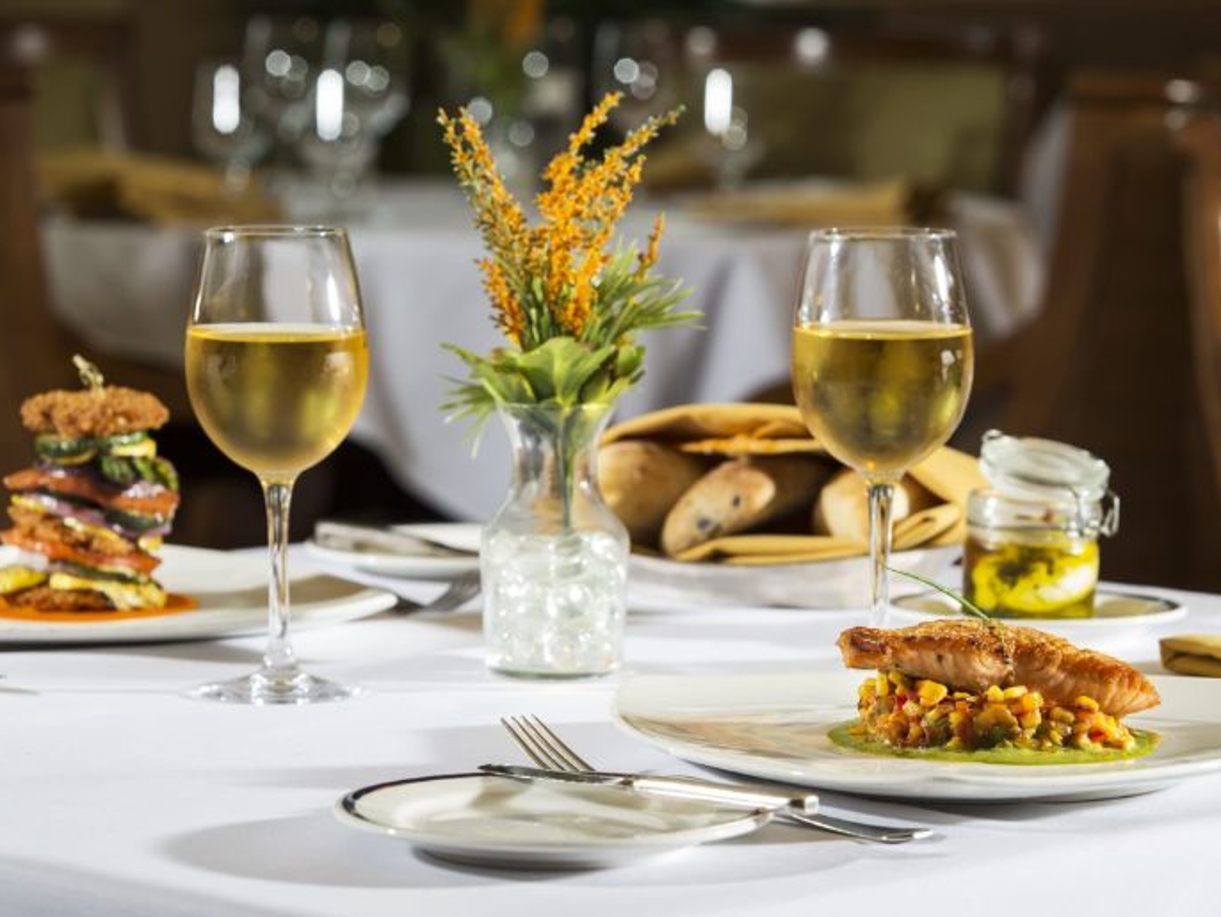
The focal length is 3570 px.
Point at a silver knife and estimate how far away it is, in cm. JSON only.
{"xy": [668, 786], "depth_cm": 131.3}
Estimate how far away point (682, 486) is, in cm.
183.2
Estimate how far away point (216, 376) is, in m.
1.555
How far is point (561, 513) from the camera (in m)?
1.613
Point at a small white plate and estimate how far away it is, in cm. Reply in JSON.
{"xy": [536, 821], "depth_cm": 130.1}
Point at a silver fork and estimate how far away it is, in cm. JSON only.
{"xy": [575, 762], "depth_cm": 139.0}
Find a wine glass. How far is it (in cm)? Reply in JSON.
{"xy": [278, 394], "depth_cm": 155.4}
